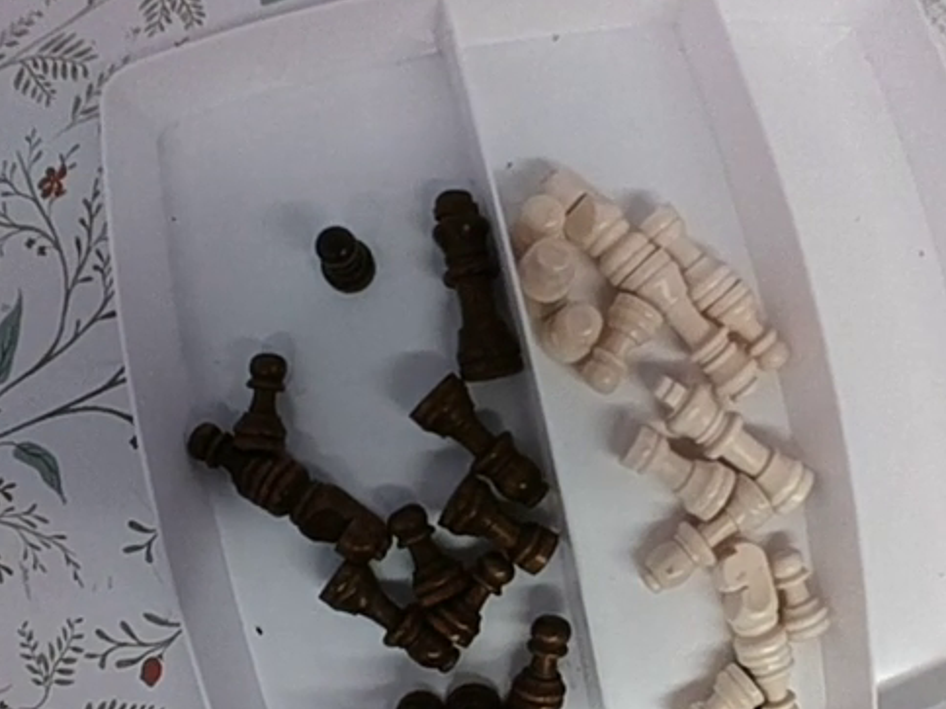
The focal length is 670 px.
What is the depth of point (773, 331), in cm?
17.8
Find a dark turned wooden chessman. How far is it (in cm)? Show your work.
Pixel: (444, 413)
Edges: (429, 393), (538, 502)
Size in the image = √((538 - 429)² + (502 - 393)²) = 154 px
Actual size ≈ 4.2 cm
Distance = focal length × actual size / size in the image = 670 × 4.2 / 154 = 18.3 cm
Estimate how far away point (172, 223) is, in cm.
18.9
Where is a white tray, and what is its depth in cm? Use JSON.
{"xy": [704, 96], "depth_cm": 19.1}
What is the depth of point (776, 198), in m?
0.167
